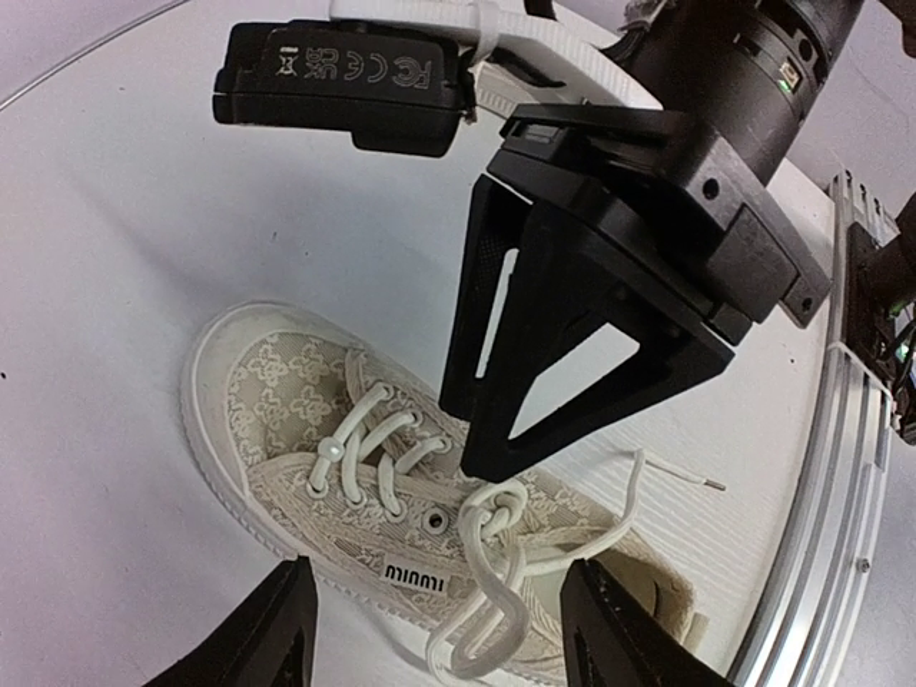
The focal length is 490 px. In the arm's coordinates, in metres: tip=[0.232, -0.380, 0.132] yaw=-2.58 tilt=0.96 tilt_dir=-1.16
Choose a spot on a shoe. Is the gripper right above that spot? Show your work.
Shoe: at (322, 444)
Where the gripper would land: (403, 580)
Gap right in the image ≈ -0.031 m
Gap up in the image ≈ 0.048 m
Image right, in the arm's axes = (cos(yaw), sin(yaw)) = (cos(-2.58), sin(-2.58)) = (-0.846, -0.533)
Image up, in the arm's axes = (-sin(yaw), cos(yaw)) = (0.533, -0.846)
Move = gap right × image right + gap up × image up = -0.031 × (-0.846, -0.533) + 0.048 × (0.533, -0.846) = (0.052, -0.024) m
New position = tip + move = (0.232, -0.380) + (0.052, -0.024) = (0.284, -0.404) m
Distance to move = √(0.052² + (-0.024)²) = 0.057 m
Lined up (within 0.02 m)? 0.057 ≥ 0.02, so no
